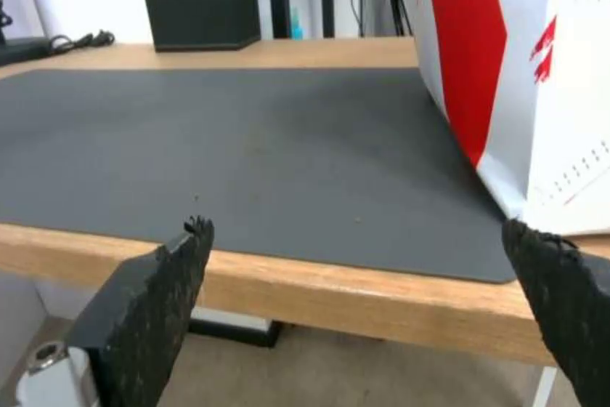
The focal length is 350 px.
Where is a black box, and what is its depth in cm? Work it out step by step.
Pixel: (195, 17)
Endpoints: (149, 21), (258, 13)
Apparent size = sqrt((258 - 149)**2 + (21 - 13)**2) = 109 px
Actual size ~ 23.0 cm
Depth = focal length * actual size / apparent size = 350 * 23.0 / 109 = 73.9 cm
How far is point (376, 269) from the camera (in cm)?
22.5
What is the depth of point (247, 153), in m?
0.349
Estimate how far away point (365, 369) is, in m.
1.215
